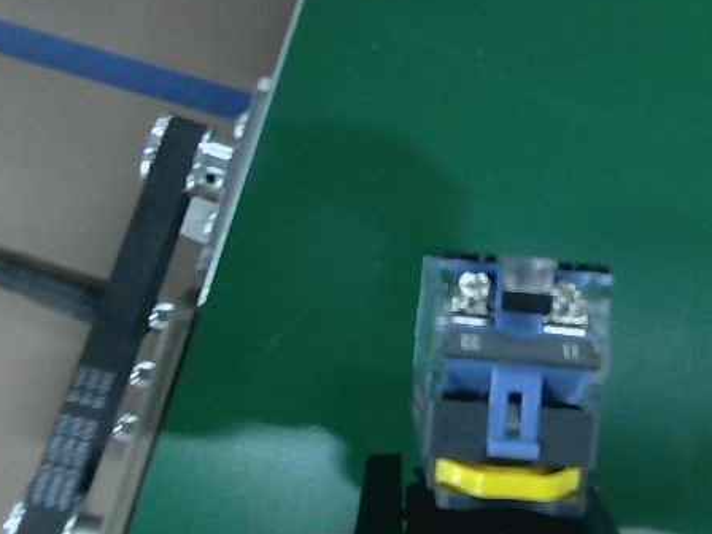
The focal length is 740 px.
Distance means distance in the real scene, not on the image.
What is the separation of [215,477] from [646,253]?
119 mm

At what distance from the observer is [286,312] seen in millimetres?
176

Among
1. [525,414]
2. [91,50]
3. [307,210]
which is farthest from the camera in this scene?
[91,50]

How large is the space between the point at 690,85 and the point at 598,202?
38 millimetres

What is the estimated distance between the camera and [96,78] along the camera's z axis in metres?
0.235

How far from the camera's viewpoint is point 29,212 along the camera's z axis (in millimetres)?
239

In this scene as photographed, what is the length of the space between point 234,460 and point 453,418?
7.7cm

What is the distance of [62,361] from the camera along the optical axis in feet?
0.808

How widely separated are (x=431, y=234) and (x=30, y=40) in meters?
0.144

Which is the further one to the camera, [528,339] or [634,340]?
[634,340]

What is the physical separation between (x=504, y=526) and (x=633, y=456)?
0.077 metres

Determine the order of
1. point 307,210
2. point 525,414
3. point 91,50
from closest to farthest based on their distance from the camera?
point 525,414 → point 307,210 → point 91,50

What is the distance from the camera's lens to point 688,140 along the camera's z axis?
7.01 inches

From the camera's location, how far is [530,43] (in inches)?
6.80

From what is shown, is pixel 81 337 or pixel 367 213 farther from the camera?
pixel 81 337

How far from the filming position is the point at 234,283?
17.4 cm

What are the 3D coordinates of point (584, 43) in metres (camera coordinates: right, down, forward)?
(0.055, -0.054, 0.174)

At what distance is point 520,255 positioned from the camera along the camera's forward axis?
179 mm

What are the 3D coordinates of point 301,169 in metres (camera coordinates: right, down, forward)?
(-0.013, -0.023, 0.172)

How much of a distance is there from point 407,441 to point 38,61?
162 millimetres

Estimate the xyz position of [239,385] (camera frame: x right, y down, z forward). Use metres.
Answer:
(-0.027, 0.028, 0.178)

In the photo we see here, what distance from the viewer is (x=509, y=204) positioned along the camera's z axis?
0.581 ft

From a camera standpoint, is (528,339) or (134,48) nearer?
(528,339)
